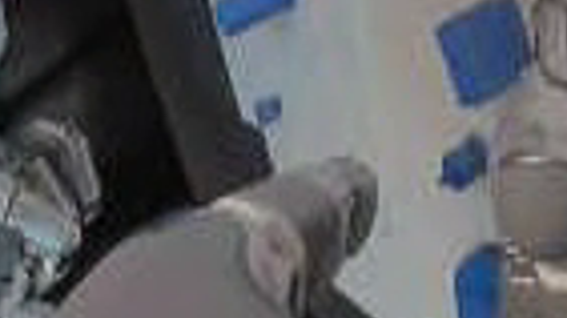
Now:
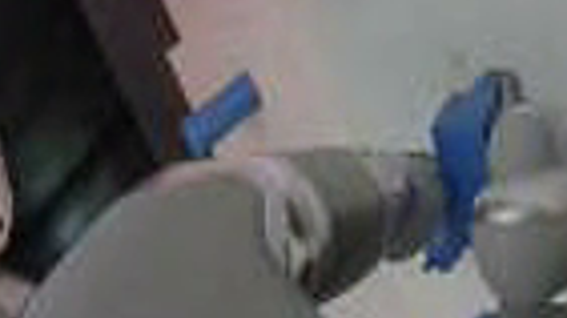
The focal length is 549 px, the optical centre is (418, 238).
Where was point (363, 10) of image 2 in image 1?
out of view
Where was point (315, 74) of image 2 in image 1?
out of view
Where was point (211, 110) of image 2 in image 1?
out of view
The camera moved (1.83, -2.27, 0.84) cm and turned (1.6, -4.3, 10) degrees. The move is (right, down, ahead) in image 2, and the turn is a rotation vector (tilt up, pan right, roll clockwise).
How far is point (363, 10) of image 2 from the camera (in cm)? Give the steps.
Same point in image 1: out of view, so can't triangulate
Estimated depth ≈ 17.0 cm
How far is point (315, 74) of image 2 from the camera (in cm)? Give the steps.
Same point in image 1: out of view, so can't triangulate
Estimated depth ≈ 21.3 cm
